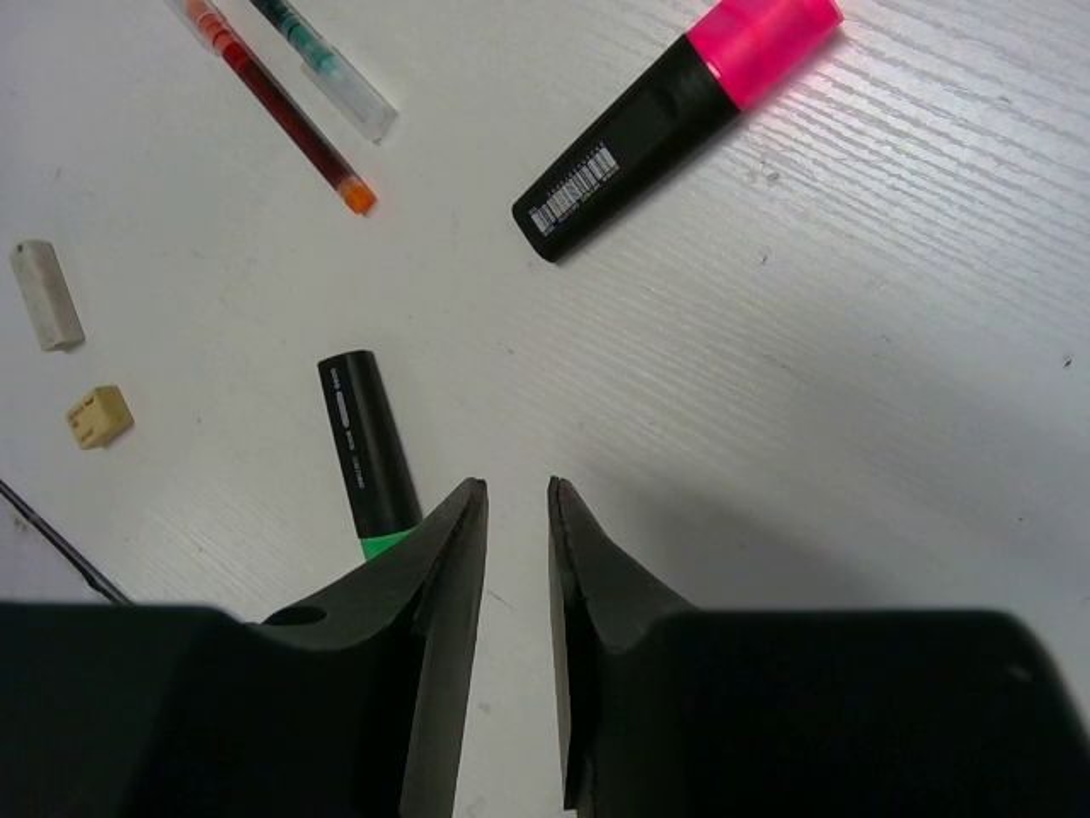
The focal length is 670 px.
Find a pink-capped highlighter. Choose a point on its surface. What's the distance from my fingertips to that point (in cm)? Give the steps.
Where the fingertips would meet: at (517, 493), depth ≈ 14.9 cm
Pink-capped highlighter: at (712, 75), depth ≈ 17.9 cm
Forward = object depth − fingertip depth = 17.9 − 14.9 = 3.0 cm
Right of the fingertips ≈ 5.1 cm
Down from the fingertips ≈ -10.9 cm
Straight-line distance = √(forward² + right² + down²) = √(3.0² + 5.1² + (-10.9)²) = 12.4 cm
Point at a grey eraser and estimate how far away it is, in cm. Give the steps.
Location: (36, 264)
Edges: (26, 240), (64, 348)
Apparent size = √((64 − 26)² + (348 − 240)²) = 114 px
True size ≈ 5.8 cm
Depth = focal length × true size / apparent size = 670 × 5.8 / 114 = 34.1 cm
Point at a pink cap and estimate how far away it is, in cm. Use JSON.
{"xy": [751, 41], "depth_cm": 17.4}
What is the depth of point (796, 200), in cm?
19.0
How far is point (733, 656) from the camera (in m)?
0.033
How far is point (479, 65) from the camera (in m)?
0.222
